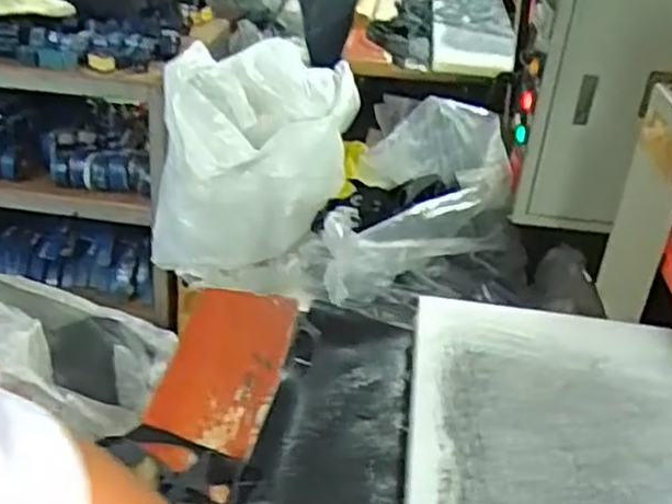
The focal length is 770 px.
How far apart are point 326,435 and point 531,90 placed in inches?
33.88

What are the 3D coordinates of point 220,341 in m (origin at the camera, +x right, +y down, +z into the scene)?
(-0.117, 0.091, 0.778)

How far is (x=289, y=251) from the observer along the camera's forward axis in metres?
1.501

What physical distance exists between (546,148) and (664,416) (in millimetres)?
726

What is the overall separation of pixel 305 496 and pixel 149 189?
3.270 feet

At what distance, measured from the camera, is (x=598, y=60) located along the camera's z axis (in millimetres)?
1237

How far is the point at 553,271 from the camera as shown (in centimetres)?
157.4

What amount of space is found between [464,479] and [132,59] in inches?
40.86

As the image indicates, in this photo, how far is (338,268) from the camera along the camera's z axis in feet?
4.060

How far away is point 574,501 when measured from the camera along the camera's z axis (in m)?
0.626

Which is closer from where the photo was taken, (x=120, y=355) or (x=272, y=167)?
(x=272, y=167)

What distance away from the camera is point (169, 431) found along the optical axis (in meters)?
0.667

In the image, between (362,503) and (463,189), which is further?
(463,189)

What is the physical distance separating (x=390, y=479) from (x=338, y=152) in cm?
82.7

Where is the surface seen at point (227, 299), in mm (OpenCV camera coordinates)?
(-120, 53, 847)

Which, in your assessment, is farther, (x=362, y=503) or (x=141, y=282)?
(x=141, y=282)

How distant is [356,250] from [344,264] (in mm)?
36

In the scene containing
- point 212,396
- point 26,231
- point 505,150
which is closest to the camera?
point 212,396

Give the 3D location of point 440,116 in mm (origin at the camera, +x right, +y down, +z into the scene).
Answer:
(192, -251, 1438)

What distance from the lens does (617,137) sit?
4.100 feet

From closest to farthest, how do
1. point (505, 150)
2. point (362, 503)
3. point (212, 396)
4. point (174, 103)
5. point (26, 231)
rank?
point (362, 503) < point (212, 396) < point (174, 103) < point (505, 150) < point (26, 231)

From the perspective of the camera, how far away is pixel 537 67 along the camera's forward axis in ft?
4.456

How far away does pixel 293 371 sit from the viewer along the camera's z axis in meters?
0.762
